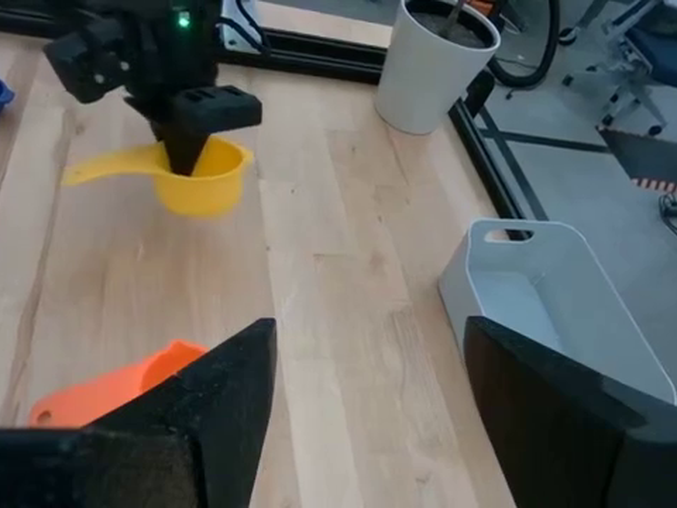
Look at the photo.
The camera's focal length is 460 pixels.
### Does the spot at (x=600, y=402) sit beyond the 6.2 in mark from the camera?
no

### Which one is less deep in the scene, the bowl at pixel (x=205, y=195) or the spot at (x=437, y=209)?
the bowl at pixel (x=205, y=195)

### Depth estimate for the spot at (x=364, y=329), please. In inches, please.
about 16.7 in

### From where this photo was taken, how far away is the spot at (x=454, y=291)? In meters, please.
about 0.446 m

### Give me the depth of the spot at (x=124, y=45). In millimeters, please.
about 302 mm

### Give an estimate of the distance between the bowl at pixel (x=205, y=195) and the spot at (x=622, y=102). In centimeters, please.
about 339.2 cm

